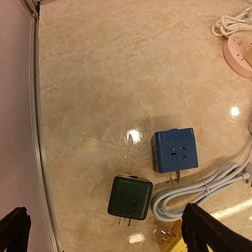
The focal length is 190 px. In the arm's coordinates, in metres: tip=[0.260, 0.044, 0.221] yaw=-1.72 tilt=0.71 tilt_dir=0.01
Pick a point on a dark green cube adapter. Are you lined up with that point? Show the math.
Dark green cube adapter: pixel (130, 197)
Going straight down, the gripper lands at: (120, 190)
Gap right in the image ≈ 0.013 m
Gap up in the image ≈ -0.010 m
Image right, in the arm's axes = (cos(yaw), sin(yaw)) = (cos(-1.72), sin(-1.72)) = (-0.149, -0.989)
Image up, in the arm's axes = (-sin(yaw), cos(yaw)) = (0.989, -0.149)
Move = gap right * image right + gap up * image up = 0.013 * (-0.149, -0.989) + (-0.010) * (0.989, -0.149) = (-0.012, -0.011) m
New position = tip + move = (0.260, 0.044) + (-0.012, -0.011) = (0.248, 0.033) m
Distance to move = sqrt((-0.012)^2 + (-0.011)^2) = 0.016 m
Lined up (within 0.02 m)? 0.016 < 0.02, so yes
